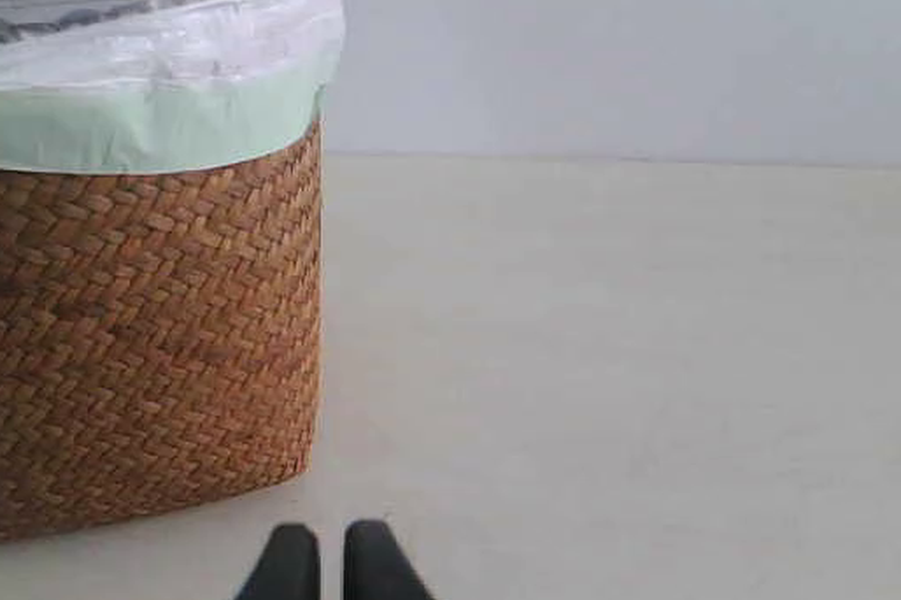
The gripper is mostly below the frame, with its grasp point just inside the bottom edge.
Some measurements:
Is 10 centimetres more than the distance from the fingertips to the wastebasket at (78, 351)?
Options: No | Yes
=> No
